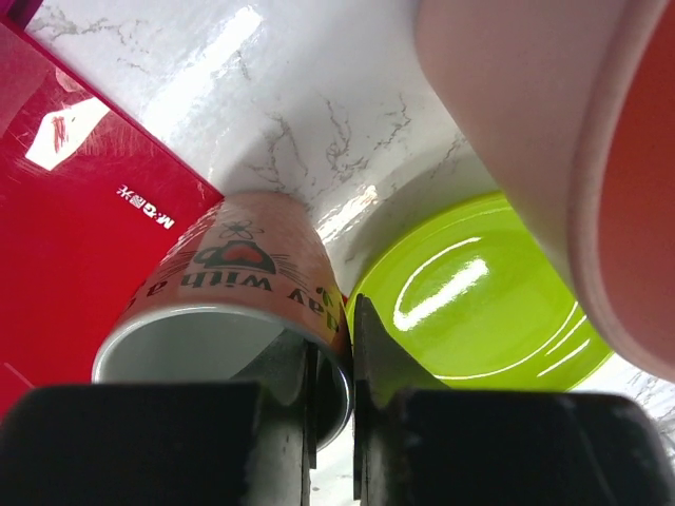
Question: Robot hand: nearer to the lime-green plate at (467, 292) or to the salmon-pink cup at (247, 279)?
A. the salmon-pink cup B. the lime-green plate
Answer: A.

